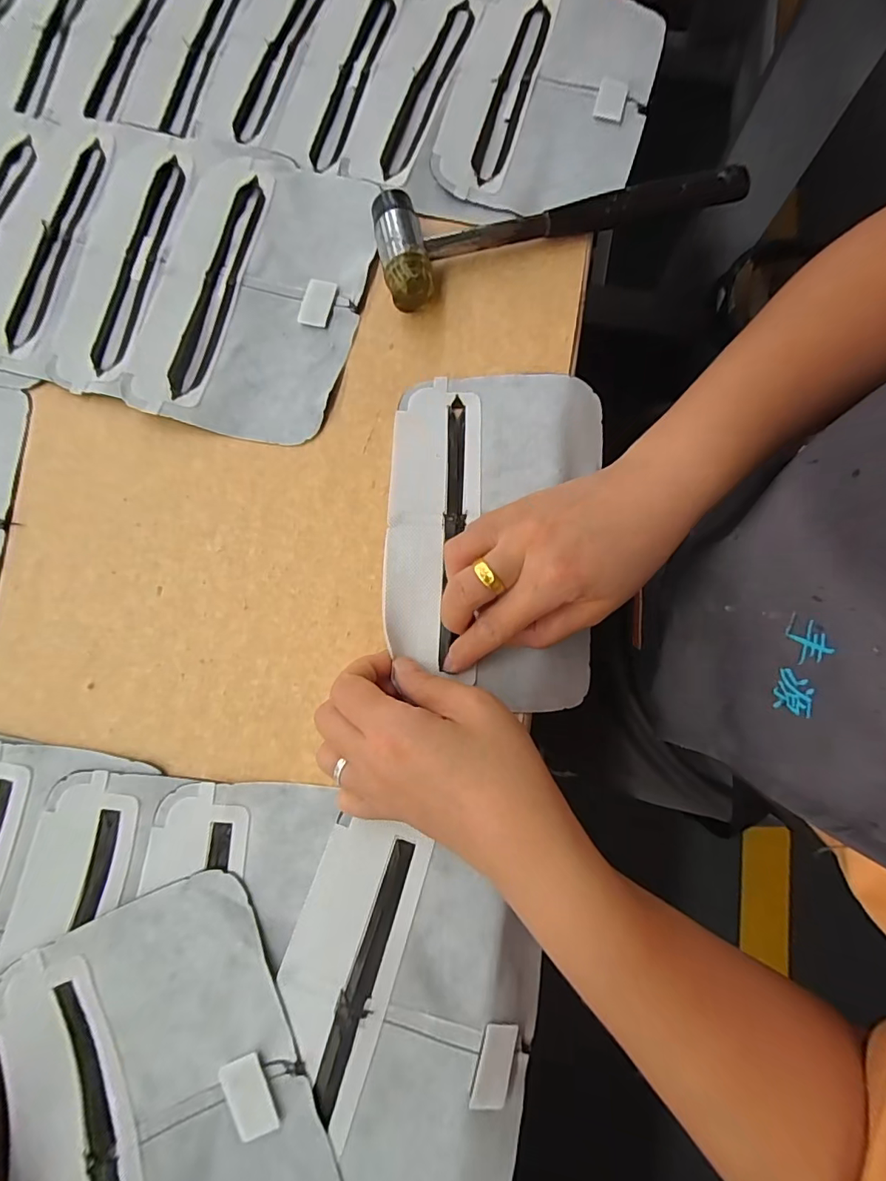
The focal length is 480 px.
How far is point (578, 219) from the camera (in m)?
0.292
